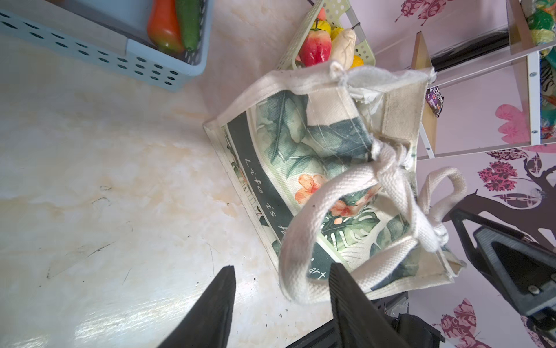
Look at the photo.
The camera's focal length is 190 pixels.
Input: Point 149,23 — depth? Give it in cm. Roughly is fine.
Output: 21 cm
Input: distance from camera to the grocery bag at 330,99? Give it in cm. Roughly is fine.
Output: 11 cm
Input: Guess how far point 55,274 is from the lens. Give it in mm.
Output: 180 mm
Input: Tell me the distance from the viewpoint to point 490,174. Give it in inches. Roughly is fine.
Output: 24 in
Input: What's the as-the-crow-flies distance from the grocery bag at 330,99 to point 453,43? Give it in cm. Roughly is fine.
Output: 88 cm
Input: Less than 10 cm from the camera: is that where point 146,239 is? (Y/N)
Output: N
